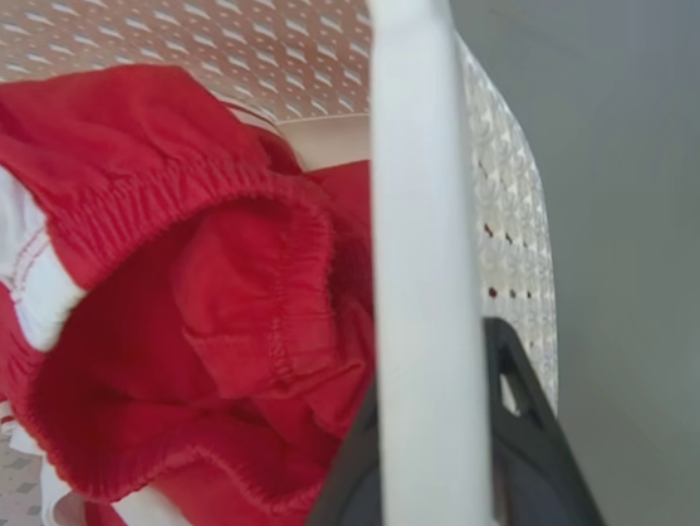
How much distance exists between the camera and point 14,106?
16.2 cm

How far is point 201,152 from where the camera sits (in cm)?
14.9

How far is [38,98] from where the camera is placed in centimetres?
16.3

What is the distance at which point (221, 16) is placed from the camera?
19.2cm

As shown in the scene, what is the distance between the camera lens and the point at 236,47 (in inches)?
8.06

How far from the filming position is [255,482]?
0.523ft

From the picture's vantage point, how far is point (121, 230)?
143mm
